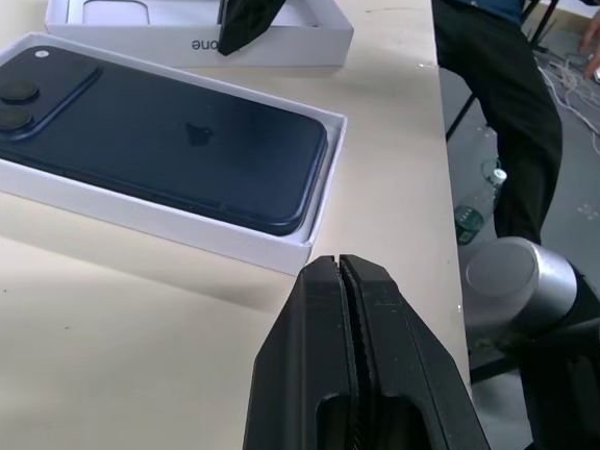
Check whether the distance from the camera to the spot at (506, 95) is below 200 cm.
Yep.
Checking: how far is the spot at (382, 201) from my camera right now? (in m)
0.20 m.
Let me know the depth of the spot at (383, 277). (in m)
0.08 m.
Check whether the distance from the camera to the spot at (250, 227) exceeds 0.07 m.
Yep.
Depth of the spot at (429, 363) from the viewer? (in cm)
6 cm.
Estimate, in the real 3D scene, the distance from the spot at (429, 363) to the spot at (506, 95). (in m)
1.04 m.
